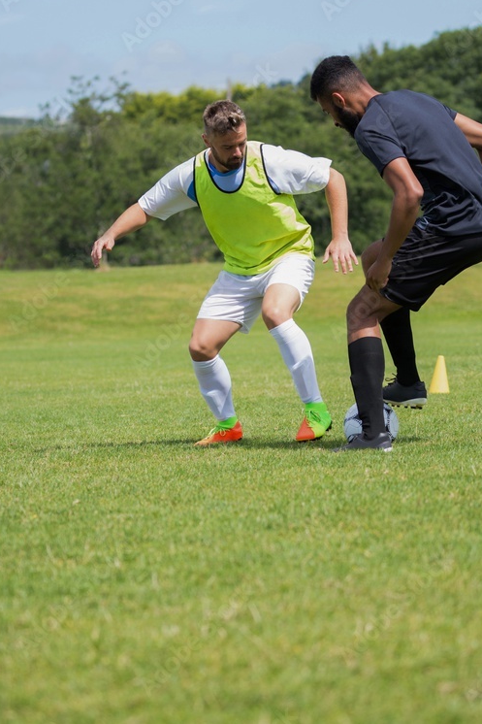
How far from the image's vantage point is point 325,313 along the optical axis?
33298 millimetres

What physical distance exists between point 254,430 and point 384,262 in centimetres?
267

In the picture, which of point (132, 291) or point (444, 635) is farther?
point (132, 291)

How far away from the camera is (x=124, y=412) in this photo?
10.6 m

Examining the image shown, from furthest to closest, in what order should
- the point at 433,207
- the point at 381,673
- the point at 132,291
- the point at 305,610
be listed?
1. the point at 132,291
2. the point at 433,207
3. the point at 305,610
4. the point at 381,673

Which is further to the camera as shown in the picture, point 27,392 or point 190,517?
point 27,392

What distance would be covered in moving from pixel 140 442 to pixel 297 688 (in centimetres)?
538

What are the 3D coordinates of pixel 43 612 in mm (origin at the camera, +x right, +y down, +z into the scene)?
(-689, 873, 3570)

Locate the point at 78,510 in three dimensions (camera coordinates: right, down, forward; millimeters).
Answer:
(-838, 760, 5240)

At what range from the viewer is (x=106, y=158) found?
208 ft

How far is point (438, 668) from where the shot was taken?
2.87 meters

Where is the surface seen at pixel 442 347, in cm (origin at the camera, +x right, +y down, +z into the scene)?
(399, -28, 1980)

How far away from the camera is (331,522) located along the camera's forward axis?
4622 mm

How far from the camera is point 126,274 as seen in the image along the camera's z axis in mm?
39204

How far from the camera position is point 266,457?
6667 mm

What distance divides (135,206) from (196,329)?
1079 mm

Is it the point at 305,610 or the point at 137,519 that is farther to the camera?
the point at 137,519

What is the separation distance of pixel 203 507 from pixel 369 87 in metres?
2.97

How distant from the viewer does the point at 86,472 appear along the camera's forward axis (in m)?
6.50

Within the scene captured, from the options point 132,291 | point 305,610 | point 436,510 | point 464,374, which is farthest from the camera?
point 132,291

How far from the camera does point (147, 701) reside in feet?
9.09

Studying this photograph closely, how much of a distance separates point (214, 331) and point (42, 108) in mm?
57672

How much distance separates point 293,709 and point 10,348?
1000 inches
